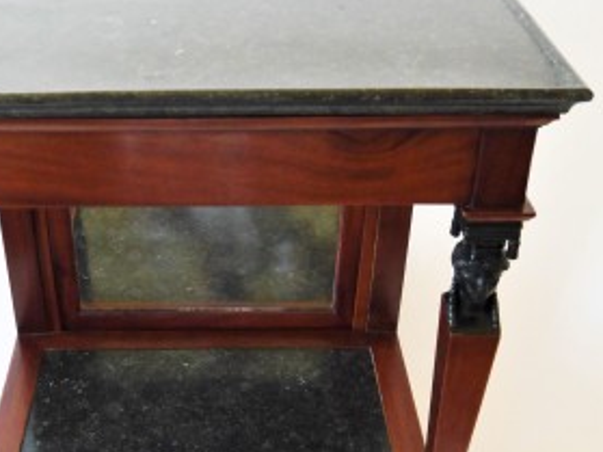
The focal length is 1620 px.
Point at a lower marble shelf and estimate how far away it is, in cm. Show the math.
Location: (206, 437)
Opposite edges: (24, 437), (387, 437)
Size in pixels = 387 − 24 = 363 px
Physical size ≈ 35.0 cm
Depth = focal length × physical size / size in pixels = 1620 × 35.0 / 363 = 156.2 cm
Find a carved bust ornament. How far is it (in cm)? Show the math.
Location: (480, 271)
Opposite edges: (467, 329), (489, 223)
Size in pixels = √((489 − 467)² + (329 − 223)²) = 108 px
Physical size ≈ 8.3 cm
Depth = focal length × physical size / size in pixels = 1620 × 8.3 / 108 = 124.5 cm
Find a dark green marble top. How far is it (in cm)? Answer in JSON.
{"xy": [199, 29], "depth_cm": 127.0}
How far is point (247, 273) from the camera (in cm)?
164.4
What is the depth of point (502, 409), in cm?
207.9
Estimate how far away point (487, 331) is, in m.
1.285
